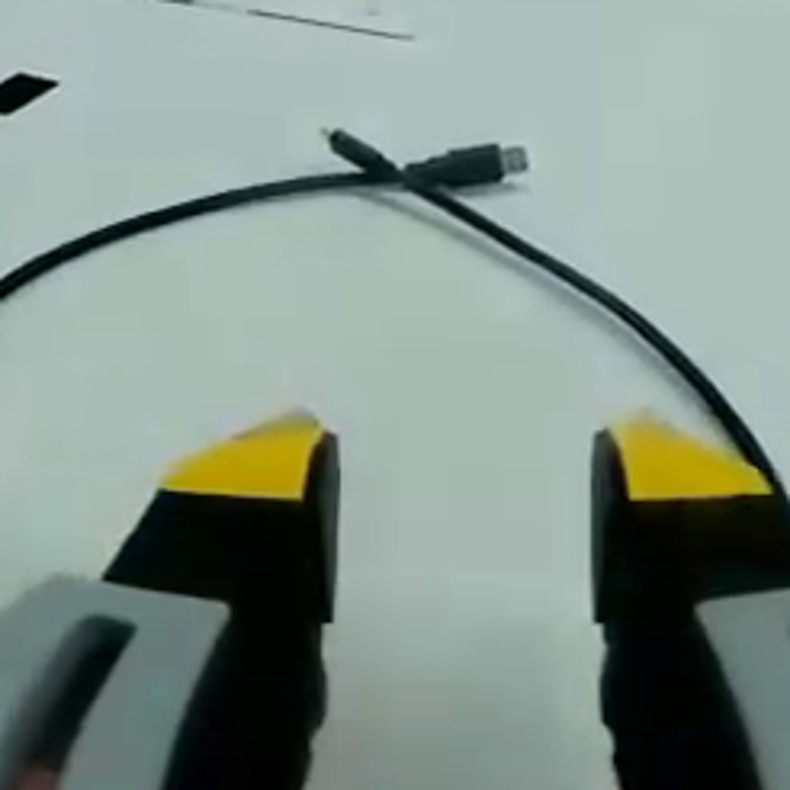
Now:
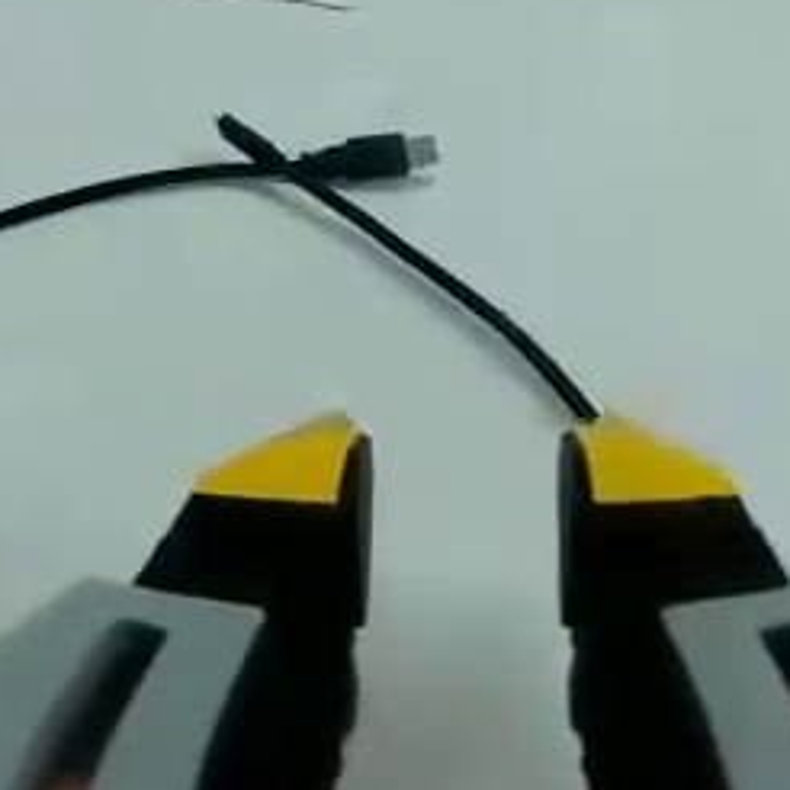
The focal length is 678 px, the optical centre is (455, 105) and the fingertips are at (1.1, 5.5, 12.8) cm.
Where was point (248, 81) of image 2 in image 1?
[335, 101]
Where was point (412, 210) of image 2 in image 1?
[513, 212]
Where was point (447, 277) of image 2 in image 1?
[562, 266]
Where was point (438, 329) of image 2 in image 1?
[554, 324]
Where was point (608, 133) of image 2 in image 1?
[668, 144]
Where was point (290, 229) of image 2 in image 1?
[401, 233]
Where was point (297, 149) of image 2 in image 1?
[402, 159]
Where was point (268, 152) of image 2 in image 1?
[378, 162]
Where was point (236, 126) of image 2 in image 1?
[346, 139]
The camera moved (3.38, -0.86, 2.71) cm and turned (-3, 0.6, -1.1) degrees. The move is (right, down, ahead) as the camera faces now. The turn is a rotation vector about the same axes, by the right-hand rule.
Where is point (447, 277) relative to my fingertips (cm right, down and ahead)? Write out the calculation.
Same point in image 1: (562, 266)
Lens distortion: small
Without the rotation = (562, 266) rotated by (3, -0.6, 1.1) degrees = (551, 231)
Parallax in x = 551 - 447 = 104 px
Pixels from centre = 551 - 455 = 96 px
Depth = (focal length * move right - pixels from centre * move ahead) / parallax = (678 * 3.38 - 96 * 2.71) / 104 = (2291.64 - 260.16) / 104 = 2031.48 / 104 = 19.5 cm
Right of the camera ~ -0.2 cm
Down from the camera ~ 5.1 cm
From the fingertips = (right, down, depth) - fingertips = (-0.2, 5.1, 19.5) - (1.1, 5.5, 12.8) = (-1.3, -0.4, 6.7) cm
Would the fingertips close on that exact spot? no
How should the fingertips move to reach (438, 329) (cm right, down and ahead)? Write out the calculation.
Same point in image 1: (554, 324)
Lens distortion: small
Without the rotation = (554, 324) rotated by (3, -0.6, 1.1) degrees = (541, 287)
Parallax in x = 541 - 438 = 103 px
Pixels from centre = 541 - 455 = 86 px
Depth = (focal length * move right - pixels from centre * move ahead) / parallax = (678 * 3.38 - 86 * 2.71) / 103 = (2291.64 - 233.06) / 103 = 2058.58 / 103 = 20.0 cm
Right of the camera ~ -0.5 cm
Down from the camera ~ 6.9 cm
From the fingertips = (right, down, depth) - fingertips = (-0.5, 6.9, 20.0) - (1.1, 5.5, 12.8) = (-1.6, 1.4, 7.2) cm
Would the fingertips close on that exact spot? no
